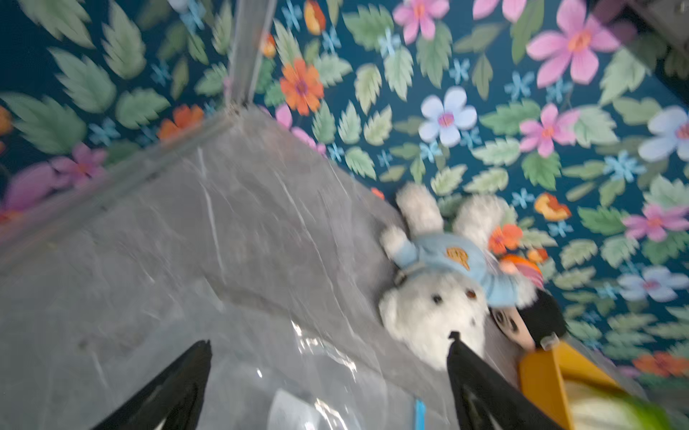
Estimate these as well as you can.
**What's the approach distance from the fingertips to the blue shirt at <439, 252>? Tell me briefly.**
24.6 cm.

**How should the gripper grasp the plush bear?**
Gently, around its soft torso.

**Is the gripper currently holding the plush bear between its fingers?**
No, it is not.

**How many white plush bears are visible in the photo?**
There is one white plush bear.

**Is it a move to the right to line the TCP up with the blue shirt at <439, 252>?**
yes

